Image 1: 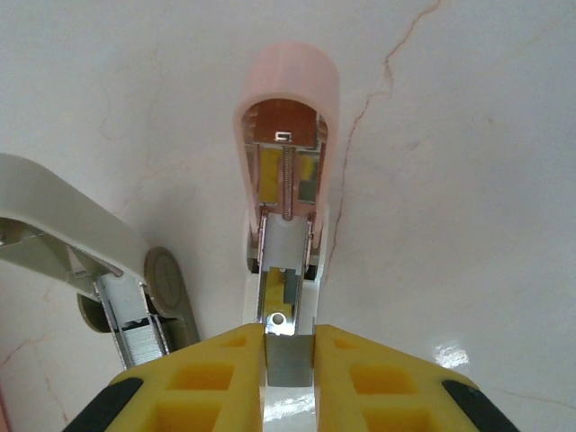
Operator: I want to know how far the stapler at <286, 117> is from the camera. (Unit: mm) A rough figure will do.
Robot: The z-distance from the camera to the stapler at <286, 117> is 71 mm.
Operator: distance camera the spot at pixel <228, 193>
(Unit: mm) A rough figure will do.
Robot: The spot at pixel <228, 193> is at a depth of 137 mm.
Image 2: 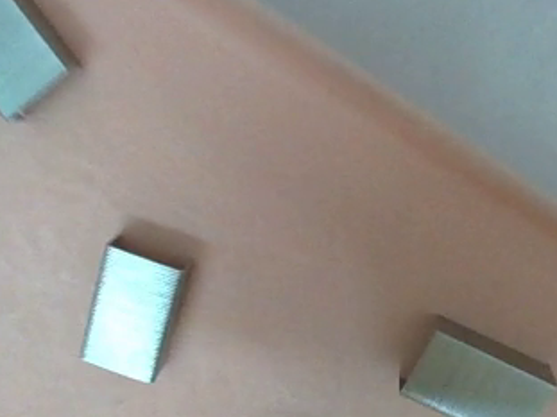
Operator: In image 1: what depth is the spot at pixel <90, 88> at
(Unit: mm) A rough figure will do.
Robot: In camera coordinates, the spot at pixel <90, 88> has a depth of 140 mm.
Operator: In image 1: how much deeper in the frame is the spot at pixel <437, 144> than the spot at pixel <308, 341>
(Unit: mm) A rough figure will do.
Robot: Depth-wise, the spot at pixel <437, 144> exceeds the spot at pixel <308, 341> by 39 mm.
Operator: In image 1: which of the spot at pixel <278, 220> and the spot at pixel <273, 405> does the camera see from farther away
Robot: As for the spot at pixel <278, 220> and the spot at pixel <273, 405>, the farther away is the spot at pixel <273, 405>.
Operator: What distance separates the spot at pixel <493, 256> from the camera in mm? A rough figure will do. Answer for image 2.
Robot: The estimated depth of the spot at pixel <493, 256> from the camera is 103 mm.
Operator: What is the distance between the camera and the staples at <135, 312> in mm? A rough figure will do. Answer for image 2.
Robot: Along the camera's viewing axis, the staples at <135, 312> is 108 mm out.
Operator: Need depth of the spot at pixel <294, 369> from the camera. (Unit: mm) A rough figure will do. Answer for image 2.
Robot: The spot at pixel <294, 369> appears at a camera distance of 112 mm.
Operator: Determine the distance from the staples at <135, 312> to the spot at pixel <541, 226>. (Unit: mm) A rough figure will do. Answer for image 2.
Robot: The distance from the staples at <135, 312> to the spot at pixel <541, 226> is 62 mm.
